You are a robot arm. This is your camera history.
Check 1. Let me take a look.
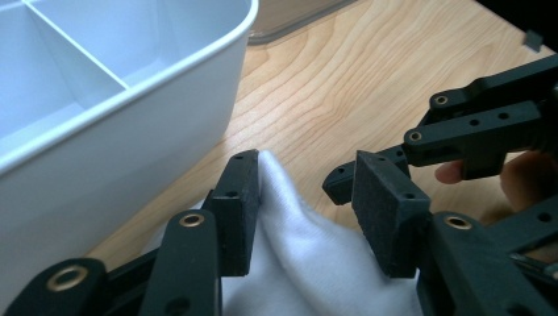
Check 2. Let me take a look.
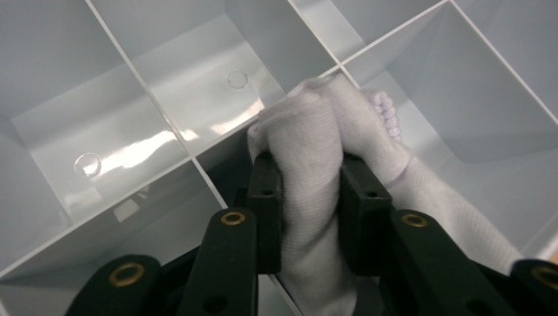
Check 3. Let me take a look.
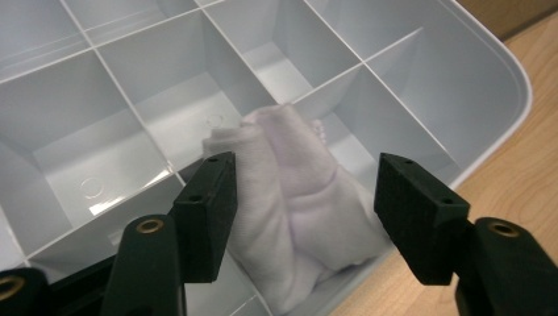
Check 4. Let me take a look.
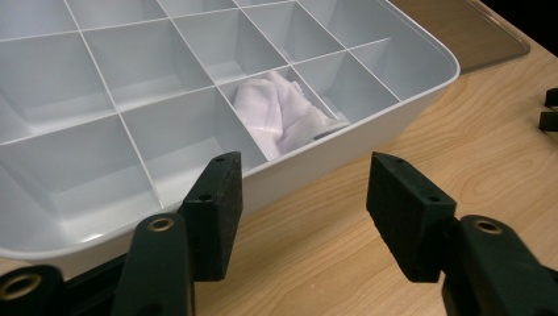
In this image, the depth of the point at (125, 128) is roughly 20 cm.
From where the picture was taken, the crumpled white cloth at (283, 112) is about 25 cm away.
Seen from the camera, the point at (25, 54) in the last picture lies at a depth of 21 cm.
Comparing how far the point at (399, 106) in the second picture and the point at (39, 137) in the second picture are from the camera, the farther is the point at (399, 106) in the second picture.
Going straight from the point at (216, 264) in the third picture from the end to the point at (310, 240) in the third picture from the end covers 4 cm.
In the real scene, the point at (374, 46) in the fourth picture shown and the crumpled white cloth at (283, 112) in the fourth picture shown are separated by 14 cm, point to point.
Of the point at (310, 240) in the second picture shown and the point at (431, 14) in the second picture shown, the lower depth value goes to the point at (310, 240) in the second picture shown.
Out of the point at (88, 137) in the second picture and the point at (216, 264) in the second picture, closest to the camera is the point at (216, 264) in the second picture.
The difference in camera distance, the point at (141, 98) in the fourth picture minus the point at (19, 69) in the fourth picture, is 7 cm.
